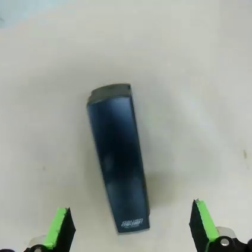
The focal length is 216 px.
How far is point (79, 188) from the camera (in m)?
0.197
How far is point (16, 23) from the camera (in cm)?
16.9
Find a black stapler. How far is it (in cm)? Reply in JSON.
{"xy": [119, 159], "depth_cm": 13.6}
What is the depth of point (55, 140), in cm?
18.9
